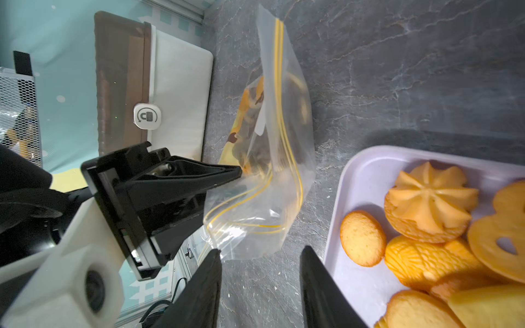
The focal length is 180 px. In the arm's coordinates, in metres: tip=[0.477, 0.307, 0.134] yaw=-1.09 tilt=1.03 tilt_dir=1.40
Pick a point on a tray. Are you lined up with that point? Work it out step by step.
Tray: pixel (369, 286)
Spot straight below the gripper: (356, 229)
Offset right in the picture ≈ 0.002 m
Offset up in the picture ≈ -0.048 m
Picture right, in the arm's axes = (cos(yaw), sin(yaw)) = (cos(-1.09), sin(-1.09)) = (0.462, -0.887)
Picture up, in the arm's axes = (-sin(yaw), cos(yaw)) = (0.887, 0.462)
Move = offset right * picture right + offset up * picture up = 0.002 * (0.462, -0.887) + (-0.048) * (0.887, 0.462) = (-0.042, -0.024) m
Target = tip + move = (0.477, 0.307) + (-0.042, -0.024) = (0.435, 0.283) m
Distance to move = sqrt((-0.042)^2 + (-0.024)^2) = 0.048 m
Lined up (within 0.02 m)? 0.048 >= 0.02, so no
